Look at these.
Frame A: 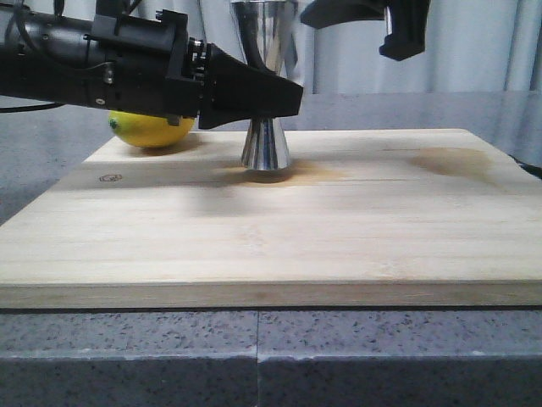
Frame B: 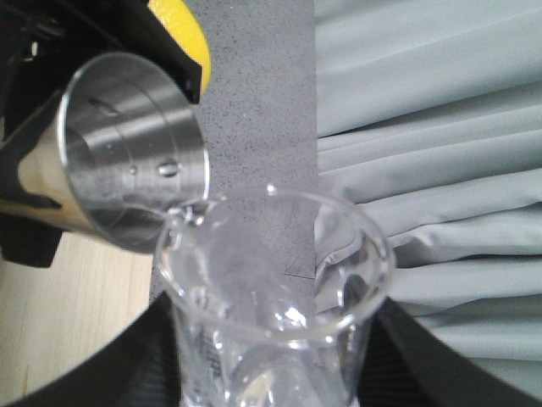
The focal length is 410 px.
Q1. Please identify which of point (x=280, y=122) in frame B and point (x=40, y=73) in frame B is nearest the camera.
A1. point (x=40, y=73) in frame B

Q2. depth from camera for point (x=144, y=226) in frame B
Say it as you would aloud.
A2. eleven centimetres

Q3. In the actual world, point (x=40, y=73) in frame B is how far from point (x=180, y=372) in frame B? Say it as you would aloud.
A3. ten centimetres

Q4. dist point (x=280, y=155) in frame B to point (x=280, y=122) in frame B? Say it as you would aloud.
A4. four centimetres

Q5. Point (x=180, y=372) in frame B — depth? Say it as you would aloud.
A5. ten centimetres

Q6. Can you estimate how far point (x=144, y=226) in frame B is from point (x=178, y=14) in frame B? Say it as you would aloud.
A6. fifteen centimetres

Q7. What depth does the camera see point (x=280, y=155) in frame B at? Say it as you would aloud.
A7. forty-nine centimetres

